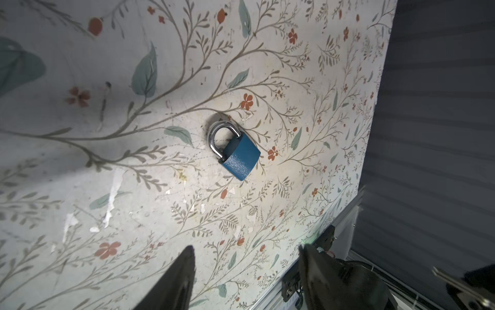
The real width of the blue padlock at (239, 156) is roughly 3.6 centimetres.
